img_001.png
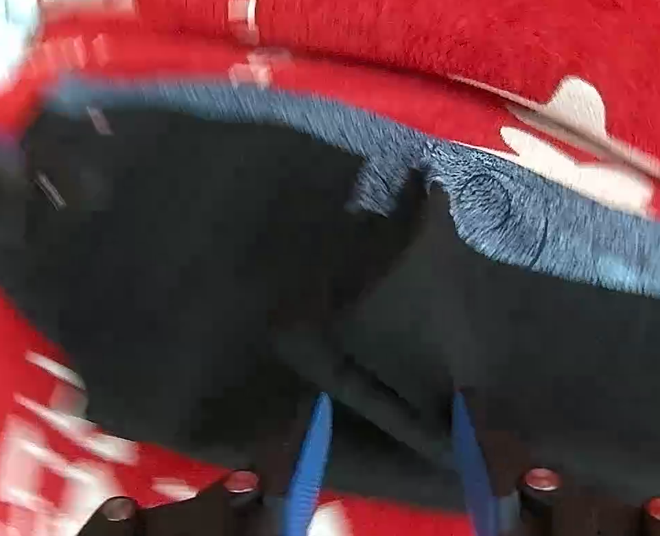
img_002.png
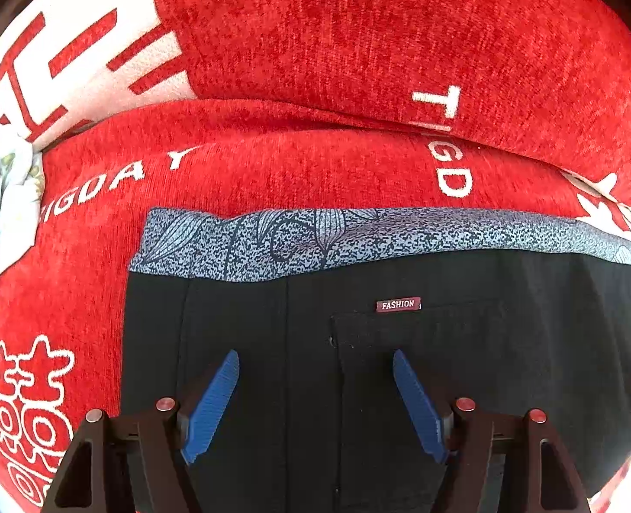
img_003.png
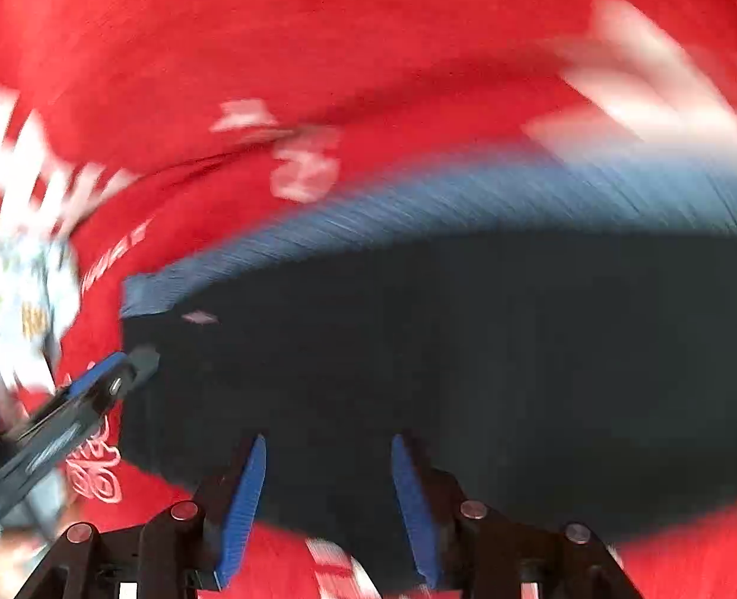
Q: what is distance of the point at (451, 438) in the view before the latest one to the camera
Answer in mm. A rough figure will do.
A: Maybe 57mm.
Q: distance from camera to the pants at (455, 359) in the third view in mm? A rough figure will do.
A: Estimated at 153mm.
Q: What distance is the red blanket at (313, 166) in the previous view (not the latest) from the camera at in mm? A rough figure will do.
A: It's about 164mm away.
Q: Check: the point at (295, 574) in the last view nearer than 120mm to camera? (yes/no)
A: no
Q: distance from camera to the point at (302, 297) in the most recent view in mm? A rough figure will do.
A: The camera is 188mm from the point at (302, 297) in the most recent view.
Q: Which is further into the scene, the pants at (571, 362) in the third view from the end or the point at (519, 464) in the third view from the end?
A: The pants at (571, 362) in the third view from the end lies farther out.
